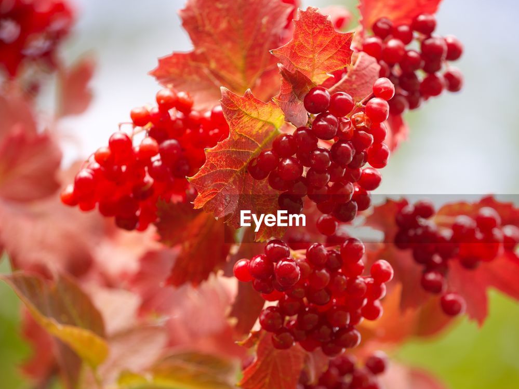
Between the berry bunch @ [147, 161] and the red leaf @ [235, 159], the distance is 0.038m.
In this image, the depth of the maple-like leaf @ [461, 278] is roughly 0.388m.
